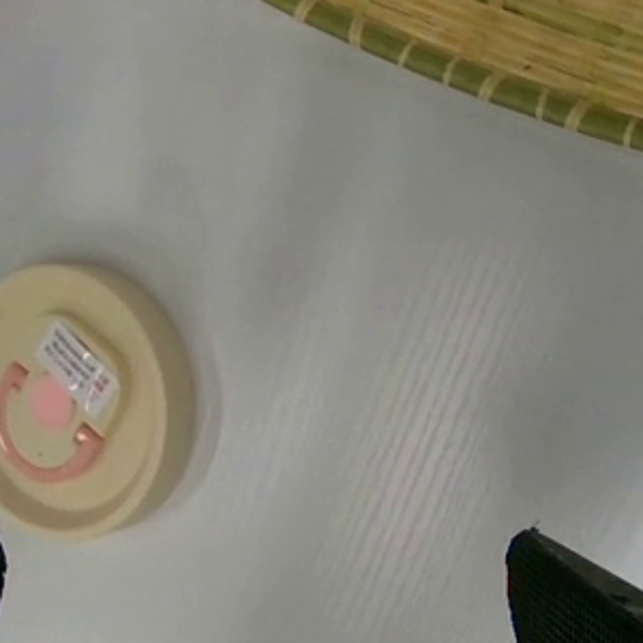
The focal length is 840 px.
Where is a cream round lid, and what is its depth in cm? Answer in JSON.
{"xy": [71, 367], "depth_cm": 33.9}
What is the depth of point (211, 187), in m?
0.323
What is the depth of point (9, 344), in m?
0.358
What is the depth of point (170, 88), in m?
0.325
